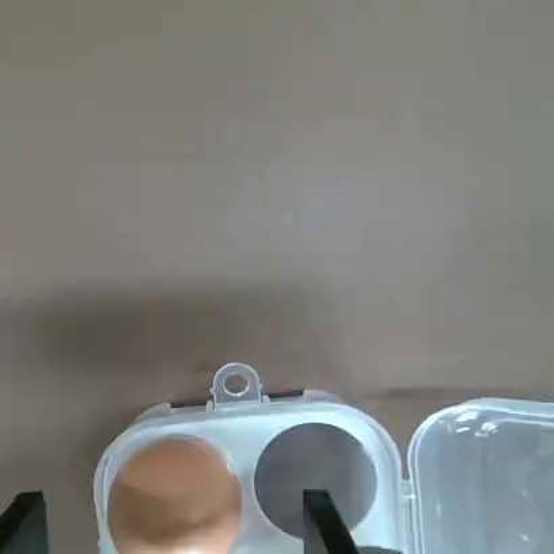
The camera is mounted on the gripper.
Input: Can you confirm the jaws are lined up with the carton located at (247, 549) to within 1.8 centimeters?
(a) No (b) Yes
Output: a
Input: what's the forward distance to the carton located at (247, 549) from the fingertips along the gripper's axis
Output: 2.3 centimeters
